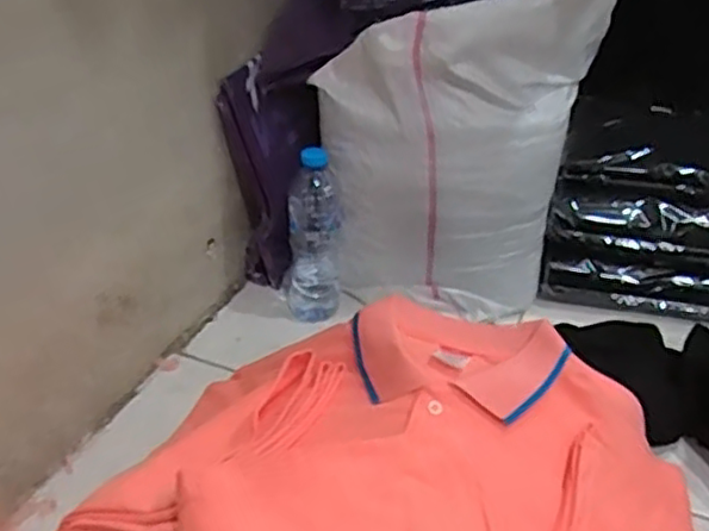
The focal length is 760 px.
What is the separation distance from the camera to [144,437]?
80.9 cm

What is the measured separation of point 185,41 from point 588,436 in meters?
0.593

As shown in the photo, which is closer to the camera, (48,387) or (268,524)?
(268,524)

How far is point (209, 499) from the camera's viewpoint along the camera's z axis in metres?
0.506

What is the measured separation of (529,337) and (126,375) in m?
0.454

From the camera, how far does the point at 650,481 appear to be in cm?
67.8

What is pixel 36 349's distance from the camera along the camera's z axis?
0.723m

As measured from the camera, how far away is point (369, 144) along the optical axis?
91.0cm

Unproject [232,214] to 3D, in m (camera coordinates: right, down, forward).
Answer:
(-0.161, -0.067, 1.000)

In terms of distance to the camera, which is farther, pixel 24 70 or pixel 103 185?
pixel 103 185

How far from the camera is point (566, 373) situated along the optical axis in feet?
2.102

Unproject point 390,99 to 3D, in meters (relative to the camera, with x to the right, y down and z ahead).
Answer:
(0.041, -0.192, 0.872)

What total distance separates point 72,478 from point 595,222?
28.06 inches

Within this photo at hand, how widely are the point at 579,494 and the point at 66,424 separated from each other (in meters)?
0.501

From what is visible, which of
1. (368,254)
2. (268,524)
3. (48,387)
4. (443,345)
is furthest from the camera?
(368,254)

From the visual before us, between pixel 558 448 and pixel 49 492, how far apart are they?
492 mm

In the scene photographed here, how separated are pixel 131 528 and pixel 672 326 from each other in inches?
28.55

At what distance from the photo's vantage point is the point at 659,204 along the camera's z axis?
1014 millimetres

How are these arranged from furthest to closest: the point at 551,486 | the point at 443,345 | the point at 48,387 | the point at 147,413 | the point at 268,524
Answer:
1. the point at 147,413
2. the point at 48,387
3. the point at 443,345
4. the point at 551,486
5. the point at 268,524

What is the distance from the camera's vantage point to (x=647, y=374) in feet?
2.925

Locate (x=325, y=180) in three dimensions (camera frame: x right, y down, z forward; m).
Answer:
(-0.036, -0.106, 0.938)

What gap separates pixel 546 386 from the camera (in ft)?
2.051

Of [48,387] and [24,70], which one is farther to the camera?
[48,387]
